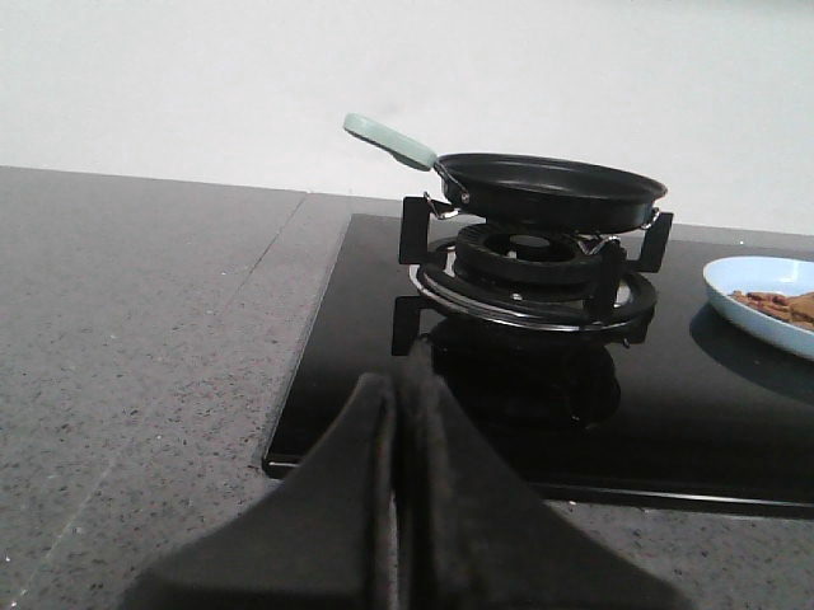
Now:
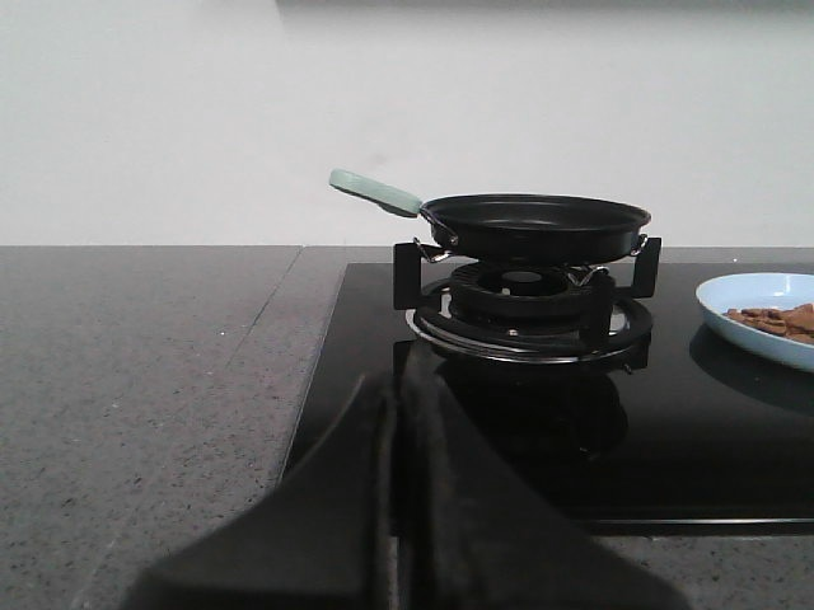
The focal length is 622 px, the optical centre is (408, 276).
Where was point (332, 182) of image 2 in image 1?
[346, 126]
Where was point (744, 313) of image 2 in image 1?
[749, 296]
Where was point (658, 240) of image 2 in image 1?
[670, 216]
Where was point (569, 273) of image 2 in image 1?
[579, 241]
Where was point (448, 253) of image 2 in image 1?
[458, 211]
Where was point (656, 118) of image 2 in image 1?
[679, 91]
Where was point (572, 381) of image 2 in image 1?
[571, 350]
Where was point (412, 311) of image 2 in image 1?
[416, 267]
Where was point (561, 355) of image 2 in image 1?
[563, 323]
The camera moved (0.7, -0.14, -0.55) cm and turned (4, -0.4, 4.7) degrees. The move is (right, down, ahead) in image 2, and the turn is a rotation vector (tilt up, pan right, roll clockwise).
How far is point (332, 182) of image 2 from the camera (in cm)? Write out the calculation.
Match in image 1: (346, 126)
Lens distortion: small
With the camera's turn undone = (346, 126) rotated by (-4, 0.4, -4.7) degrees = (341, 177)
Shift in x = 341 - 332 = 9 px, too small to triangulate
Estimated depth ~ 38.5 cm
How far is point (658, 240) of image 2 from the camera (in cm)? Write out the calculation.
Match in image 1: (670, 216)
Lens distortion: small
With the camera's turn undone = (670, 216) rotated by (-4, 0.4, -4.7) degrees = (670, 238)
Shift in x = 670 - 658 = 12 px
Pixels from centre = 670 - 408 = 262 px
Depth = (focal length * move right - pixels from centre * move ahead) / shift = (622 * 0.7 - 262 * (-0.55)) / 12 = (435.4 - (-144.1)) / 12 = 579.5 / 12 = 48.3 cm
